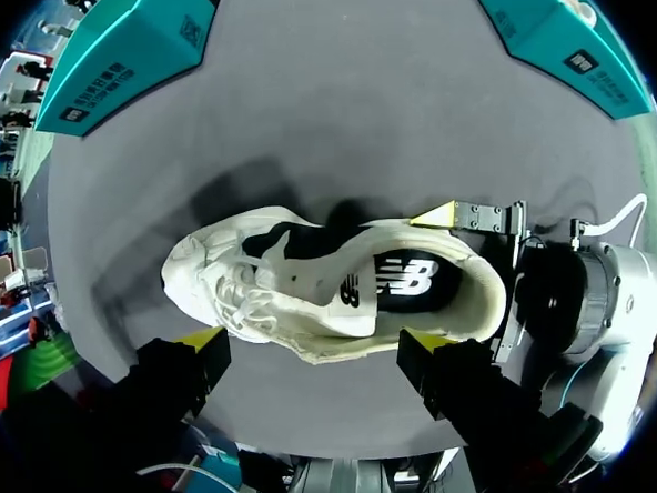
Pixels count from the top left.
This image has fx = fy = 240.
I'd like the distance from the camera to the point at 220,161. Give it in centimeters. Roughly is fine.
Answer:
The depth is 22 centimeters.
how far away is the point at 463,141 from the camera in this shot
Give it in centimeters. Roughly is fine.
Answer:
19 centimeters.
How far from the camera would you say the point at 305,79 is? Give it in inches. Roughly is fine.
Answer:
The depth is 8 inches.
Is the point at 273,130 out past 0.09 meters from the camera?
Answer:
Yes.
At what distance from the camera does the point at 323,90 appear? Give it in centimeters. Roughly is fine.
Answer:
I'd say 20 centimeters.
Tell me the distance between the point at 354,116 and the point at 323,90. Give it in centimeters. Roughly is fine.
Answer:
4 centimeters
